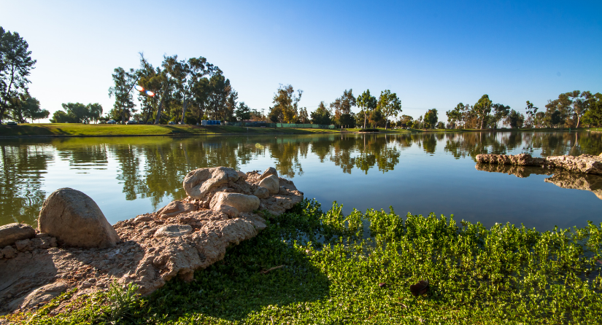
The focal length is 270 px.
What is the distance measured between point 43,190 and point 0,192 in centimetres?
150

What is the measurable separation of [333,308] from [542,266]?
4250 millimetres

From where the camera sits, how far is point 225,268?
5066 millimetres

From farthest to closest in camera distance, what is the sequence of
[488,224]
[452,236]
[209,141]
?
[209,141], [488,224], [452,236]

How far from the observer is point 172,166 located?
17.2 meters

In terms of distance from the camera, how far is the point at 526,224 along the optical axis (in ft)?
25.4

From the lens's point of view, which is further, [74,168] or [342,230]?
[74,168]

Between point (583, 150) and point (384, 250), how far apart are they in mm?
32183

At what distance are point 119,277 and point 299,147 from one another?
1134 inches

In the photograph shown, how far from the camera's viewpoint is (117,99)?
258ft

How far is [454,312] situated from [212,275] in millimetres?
3905

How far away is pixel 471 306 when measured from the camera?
415cm

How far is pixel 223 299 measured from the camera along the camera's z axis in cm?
423

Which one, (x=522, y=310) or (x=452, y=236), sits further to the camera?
(x=452, y=236)

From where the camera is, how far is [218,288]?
177 inches

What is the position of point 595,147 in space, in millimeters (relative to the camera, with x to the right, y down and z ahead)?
(30727, -1563, 28391)

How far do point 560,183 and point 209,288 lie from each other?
16.1 meters

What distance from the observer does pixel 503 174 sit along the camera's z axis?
15.4 metres

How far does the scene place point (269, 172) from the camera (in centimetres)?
1136

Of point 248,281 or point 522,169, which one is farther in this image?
point 522,169

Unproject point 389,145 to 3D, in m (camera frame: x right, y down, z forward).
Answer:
(12.09, -2.35, 37.22)

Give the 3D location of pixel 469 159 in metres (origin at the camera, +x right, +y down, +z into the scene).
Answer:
(13.69, -0.27, 22.06)

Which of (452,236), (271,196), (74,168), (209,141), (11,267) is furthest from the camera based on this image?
(209,141)
